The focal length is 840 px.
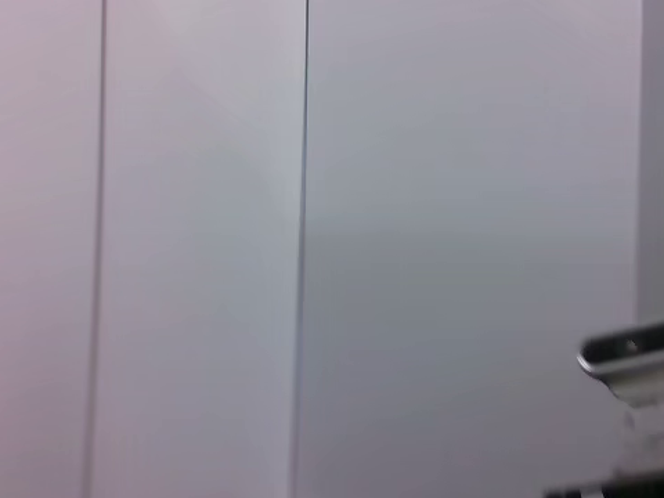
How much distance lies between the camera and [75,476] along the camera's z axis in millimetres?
653

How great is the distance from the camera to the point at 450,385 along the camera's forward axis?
3.111 ft

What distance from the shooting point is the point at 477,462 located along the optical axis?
37.34 inches

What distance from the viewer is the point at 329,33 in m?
0.948

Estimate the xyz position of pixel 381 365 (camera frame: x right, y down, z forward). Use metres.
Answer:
(0.056, 0.134, 0.962)

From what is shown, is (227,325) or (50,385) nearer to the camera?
(50,385)

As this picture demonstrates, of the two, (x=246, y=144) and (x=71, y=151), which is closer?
(x=71, y=151)

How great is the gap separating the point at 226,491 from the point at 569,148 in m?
0.511

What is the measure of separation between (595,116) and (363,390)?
398 millimetres

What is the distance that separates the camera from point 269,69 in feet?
2.879

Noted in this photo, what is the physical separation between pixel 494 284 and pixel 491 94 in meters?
0.208

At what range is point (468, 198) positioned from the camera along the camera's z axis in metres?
0.931

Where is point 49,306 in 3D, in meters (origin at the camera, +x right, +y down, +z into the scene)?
(-0.204, 0.041, 0.613)

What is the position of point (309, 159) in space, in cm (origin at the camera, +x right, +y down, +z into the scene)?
(-2.6, -10.2, 96.3)

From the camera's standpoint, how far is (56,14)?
23.76 inches

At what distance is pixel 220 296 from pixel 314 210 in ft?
0.621

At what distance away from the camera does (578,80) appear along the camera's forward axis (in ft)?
2.970

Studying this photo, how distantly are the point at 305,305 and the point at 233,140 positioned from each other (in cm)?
23.5

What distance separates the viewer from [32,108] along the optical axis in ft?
1.928

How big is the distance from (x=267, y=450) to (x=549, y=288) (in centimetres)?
35.9
